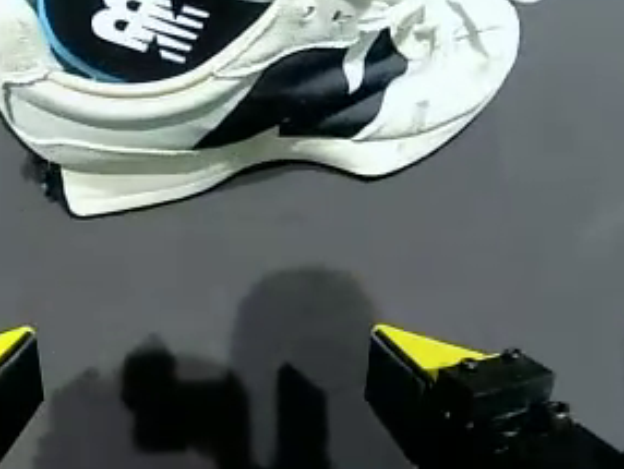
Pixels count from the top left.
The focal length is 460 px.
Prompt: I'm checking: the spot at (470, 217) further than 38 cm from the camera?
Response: No.

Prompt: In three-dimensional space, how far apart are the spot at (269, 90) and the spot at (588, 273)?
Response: 22.9 cm.

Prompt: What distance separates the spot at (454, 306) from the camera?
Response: 23.6 cm.

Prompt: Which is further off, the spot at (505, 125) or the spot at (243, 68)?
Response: The spot at (505, 125).

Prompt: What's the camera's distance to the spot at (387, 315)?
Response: 22.9 cm.

